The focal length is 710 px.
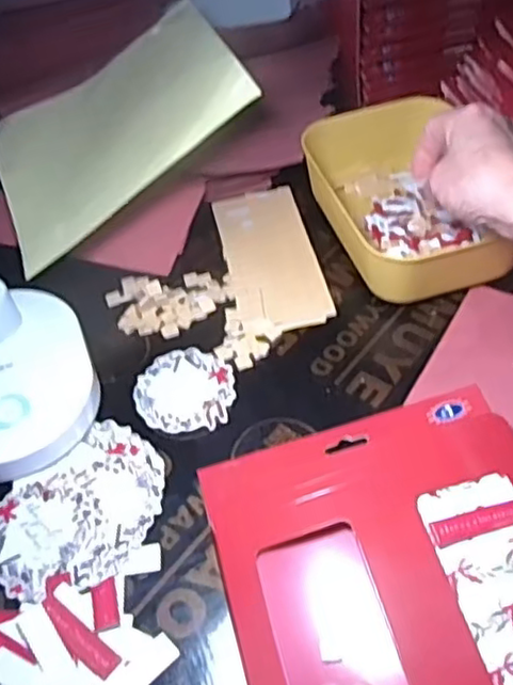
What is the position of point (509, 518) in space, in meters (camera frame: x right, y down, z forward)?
(0.144, 0.100, 0.394)

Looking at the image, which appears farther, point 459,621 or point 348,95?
point 348,95

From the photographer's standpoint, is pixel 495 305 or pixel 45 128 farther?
pixel 45 128

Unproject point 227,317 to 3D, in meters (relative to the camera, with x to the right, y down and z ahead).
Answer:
(-0.021, -0.019, 0.540)

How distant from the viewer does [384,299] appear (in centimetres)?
53.4

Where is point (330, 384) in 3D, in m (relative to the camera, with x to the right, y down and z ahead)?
(0.052, 0.030, 0.496)

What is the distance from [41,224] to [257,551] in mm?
328

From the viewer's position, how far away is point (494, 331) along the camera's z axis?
506mm

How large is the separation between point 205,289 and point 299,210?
4.73 inches

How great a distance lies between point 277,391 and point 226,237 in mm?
167

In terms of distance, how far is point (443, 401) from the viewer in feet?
1.527

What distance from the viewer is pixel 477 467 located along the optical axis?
0.418 m

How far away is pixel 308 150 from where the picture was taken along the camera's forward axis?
591mm

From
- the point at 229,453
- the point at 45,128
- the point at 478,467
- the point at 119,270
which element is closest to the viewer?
the point at 478,467

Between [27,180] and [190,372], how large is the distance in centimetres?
24.0

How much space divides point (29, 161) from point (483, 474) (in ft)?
1.507

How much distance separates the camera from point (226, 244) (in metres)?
0.595

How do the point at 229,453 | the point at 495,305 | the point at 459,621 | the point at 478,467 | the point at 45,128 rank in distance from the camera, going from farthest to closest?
1. the point at 45,128
2. the point at 495,305
3. the point at 229,453
4. the point at 478,467
5. the point at 459,621

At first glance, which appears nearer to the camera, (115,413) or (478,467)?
(478,467)

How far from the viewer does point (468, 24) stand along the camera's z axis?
2.117ft

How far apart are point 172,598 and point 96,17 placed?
0.581m

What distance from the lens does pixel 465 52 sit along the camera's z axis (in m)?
0.633

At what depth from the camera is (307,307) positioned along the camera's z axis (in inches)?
21.23
